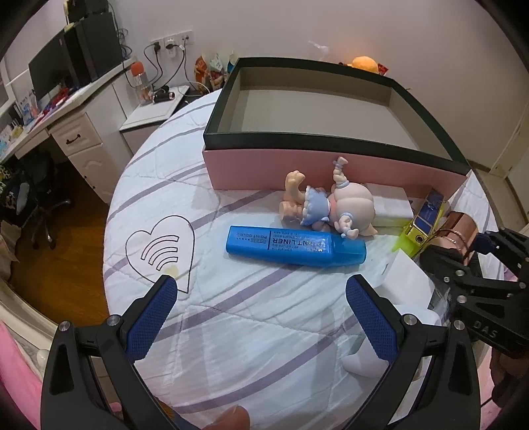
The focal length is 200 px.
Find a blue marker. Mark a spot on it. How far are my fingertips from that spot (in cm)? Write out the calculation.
Where the fingertips would meet: at (259, 270), depth ≈ 13.1 cm
Blue marker: at (281, 245), depth ≈ 14.0 cm
Ahead = object depth - fingertip depth = 14.0 - 13.1 = 0.9 cm
Right of the fingertips ≈ 1.6 cm
Down from the fingertips ≈ -1.5 cm
Total distance = √(ahead² + right² + down²) = √(0.9² + 1.6² + (-1.5)²) = 2.4 cm
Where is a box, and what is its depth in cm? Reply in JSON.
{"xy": [283, 115], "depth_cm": 24.4}
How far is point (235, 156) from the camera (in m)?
0.15
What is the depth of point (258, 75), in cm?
28.1
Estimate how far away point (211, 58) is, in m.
0.84
